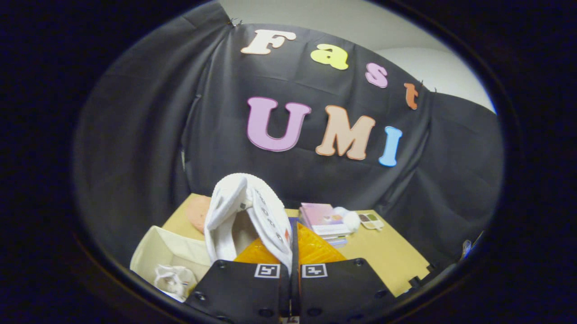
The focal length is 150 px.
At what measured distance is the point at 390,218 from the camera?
101.0 centimetres

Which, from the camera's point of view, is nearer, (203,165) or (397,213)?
(203,165)

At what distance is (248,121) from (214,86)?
1.039 feet

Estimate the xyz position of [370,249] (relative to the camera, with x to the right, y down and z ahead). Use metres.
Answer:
(0.347, 0.413, 0.483)

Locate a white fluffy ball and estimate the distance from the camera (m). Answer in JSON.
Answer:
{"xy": [349, 218], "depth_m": 0.577}

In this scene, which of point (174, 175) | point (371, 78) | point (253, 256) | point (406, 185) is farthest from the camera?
point (406, 185)

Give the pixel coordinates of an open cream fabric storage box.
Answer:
[157,247]

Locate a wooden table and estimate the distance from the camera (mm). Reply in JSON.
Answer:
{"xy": [388, 257], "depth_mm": 416}

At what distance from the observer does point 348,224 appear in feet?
1.754

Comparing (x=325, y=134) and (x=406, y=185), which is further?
(x=406, y=185)

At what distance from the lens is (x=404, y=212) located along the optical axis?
3.061 feet

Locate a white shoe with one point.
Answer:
[245,216]

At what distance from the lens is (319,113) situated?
748 mm

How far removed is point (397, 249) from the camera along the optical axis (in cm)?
45.7

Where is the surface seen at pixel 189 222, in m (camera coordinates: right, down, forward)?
(-0.406, 0.251, 0.445)

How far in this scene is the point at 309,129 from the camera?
76.7cm

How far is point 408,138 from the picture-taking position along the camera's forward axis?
86.9cm

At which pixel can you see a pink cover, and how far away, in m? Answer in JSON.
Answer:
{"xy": [322, 218], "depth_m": 0.557}

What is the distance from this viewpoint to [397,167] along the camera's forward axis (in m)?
0.903

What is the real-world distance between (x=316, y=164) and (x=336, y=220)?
1.271 feet

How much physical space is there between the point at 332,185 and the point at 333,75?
778 mm

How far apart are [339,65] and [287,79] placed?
36.7 cm
